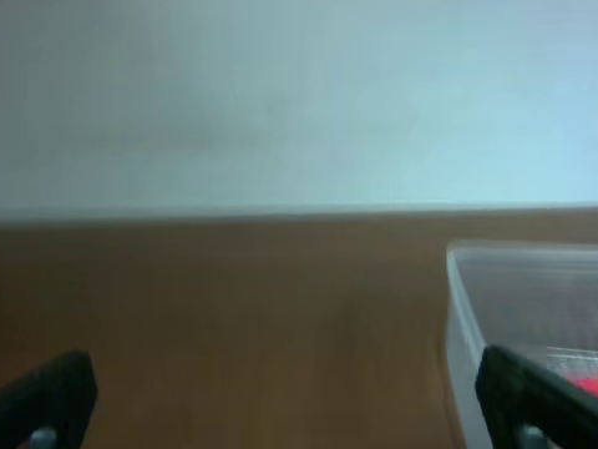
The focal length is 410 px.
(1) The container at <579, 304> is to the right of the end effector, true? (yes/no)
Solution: yes
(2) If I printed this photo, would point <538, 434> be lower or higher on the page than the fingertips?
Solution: lower
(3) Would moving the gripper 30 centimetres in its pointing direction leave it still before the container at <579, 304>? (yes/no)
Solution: no
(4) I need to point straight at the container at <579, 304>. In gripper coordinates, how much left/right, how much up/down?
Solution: 23.5 centimetres to the right, 12.7 centimetres down
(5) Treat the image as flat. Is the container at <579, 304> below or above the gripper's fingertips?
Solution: above
